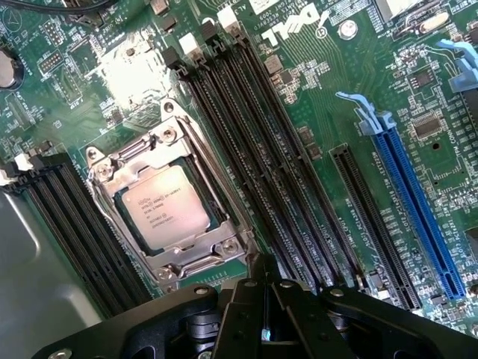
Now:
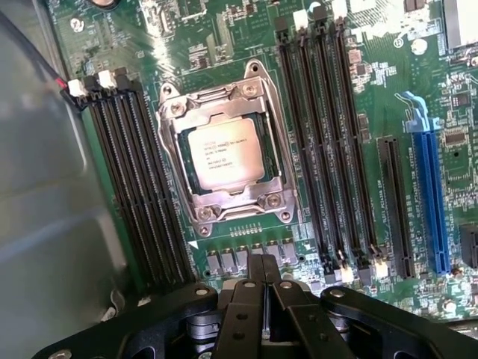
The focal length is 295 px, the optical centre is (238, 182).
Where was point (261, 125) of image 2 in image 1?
[193, 168]
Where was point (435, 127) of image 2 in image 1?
[389, 125]
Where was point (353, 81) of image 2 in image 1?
[281, 91]
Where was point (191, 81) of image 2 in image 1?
[112, 138]
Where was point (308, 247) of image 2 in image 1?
hidden
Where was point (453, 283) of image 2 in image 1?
[477, 303]
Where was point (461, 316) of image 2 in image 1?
out of view
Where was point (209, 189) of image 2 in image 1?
[160, 248]
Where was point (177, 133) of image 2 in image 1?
[111, 197]
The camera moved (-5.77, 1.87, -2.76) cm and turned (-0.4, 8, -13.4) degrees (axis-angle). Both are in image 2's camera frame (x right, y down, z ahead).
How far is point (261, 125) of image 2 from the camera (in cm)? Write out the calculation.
Same point in image 1: (193, 168)
Lens distortion: small
Corrected for the turn = (193, 168) rotated by (0.4, -8, 13.4) degrees = (155, 150)
Parallax in x = 155 − 261 = -106 px
Pixels from centre = 155 − 238 = -83 px
Depth = (focal length × move right − pixels from centre × move ahead) ÷ parallax = (295 × (-5.77) − (-83) × (-2.76)) ÷ (-106) = (-1702.15 − 229.08) ÷ (-106) = -1931.23 ÷ (-106) = 18.2 cm
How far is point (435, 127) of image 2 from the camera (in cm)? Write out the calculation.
Same point in image 1: (389, 125)
Lens distortion: small
Corrected for the turn = (389, 125) rotated by (0.4, -8, 13.4) degrees = (349, 156)
Parallax in x = 349 − 435 = -86 px
Pixels from centre = 349 − 238 = 111 px
Depth = (focal length × move right − pixels from centre × move ahead) ÷ parallax = (295 × (-5.77) − 111 × (-2.76)) ÷ (-86) = (-1702.15 − (-306.36)) ÷ (-86) = -1395.79 ÷ (-86) = 16.2 cm
